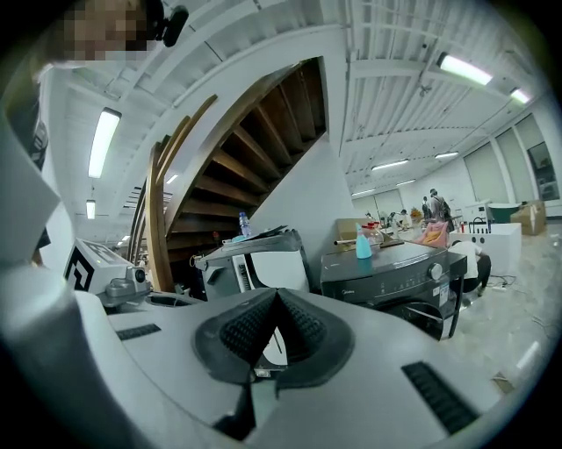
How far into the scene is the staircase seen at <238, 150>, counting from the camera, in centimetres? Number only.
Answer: 118.6
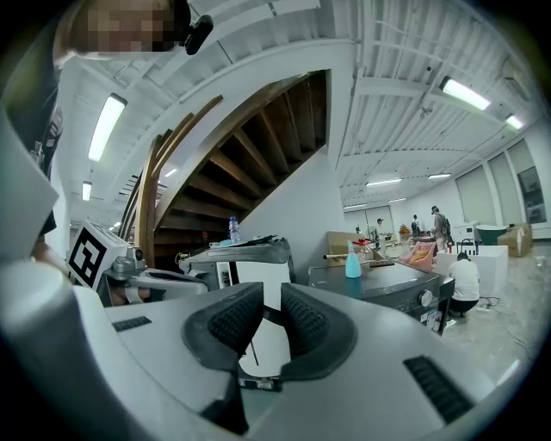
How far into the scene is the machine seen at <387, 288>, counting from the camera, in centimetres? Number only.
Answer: 39.0
